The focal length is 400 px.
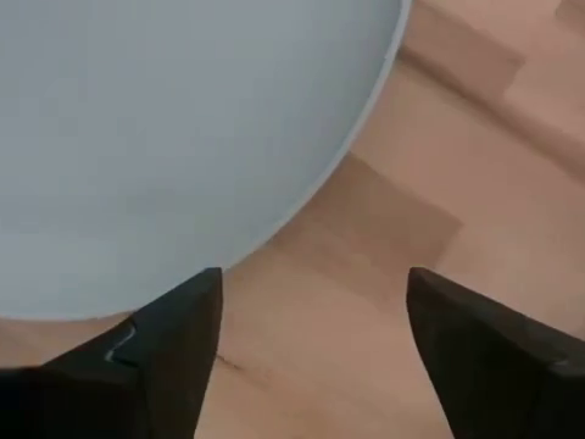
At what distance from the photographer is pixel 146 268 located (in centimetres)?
14.7

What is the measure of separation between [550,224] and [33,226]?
0.196 metres

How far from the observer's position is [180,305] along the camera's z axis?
0.262 ft

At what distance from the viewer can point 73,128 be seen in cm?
14.6

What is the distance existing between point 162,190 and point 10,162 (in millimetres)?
61

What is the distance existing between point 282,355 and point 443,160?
9.8cm

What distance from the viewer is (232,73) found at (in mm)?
137

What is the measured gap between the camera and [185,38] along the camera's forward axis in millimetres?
137

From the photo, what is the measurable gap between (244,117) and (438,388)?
101mm

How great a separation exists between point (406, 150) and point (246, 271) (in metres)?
0.077

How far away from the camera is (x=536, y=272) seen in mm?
150

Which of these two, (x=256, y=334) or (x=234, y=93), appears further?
(x=256, y=334)

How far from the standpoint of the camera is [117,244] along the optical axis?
150 millimetres

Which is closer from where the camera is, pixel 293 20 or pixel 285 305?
pixel 293 20

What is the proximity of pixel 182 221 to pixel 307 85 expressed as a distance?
2.57 inches

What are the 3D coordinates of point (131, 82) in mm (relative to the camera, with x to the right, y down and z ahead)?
(-58, -49, 142)

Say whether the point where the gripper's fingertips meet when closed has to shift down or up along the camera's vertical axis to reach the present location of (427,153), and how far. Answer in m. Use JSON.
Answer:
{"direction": "up", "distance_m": 0.042}

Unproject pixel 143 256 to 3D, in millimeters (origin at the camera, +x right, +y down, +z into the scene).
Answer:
(-55, 14, 147)

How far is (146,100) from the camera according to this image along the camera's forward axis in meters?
0.142

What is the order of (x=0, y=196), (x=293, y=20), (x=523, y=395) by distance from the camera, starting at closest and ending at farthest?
(x=523, y=395), (x=293, y=20), (x=0, y=196)

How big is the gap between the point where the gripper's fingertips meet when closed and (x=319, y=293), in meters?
0.048

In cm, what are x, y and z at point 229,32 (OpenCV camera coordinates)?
(-2.2, -6.4, 13.5)

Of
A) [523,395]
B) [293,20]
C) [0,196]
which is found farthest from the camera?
[0,196]

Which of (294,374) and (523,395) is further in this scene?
(294,374)

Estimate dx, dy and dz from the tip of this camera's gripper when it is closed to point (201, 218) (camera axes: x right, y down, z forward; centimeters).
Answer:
(-4.3, -1.8, 3.5)

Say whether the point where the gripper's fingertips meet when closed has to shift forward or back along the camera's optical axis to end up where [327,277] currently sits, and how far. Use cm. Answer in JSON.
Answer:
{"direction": "forward", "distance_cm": 4.6}

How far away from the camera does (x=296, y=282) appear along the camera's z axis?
0.156 meters
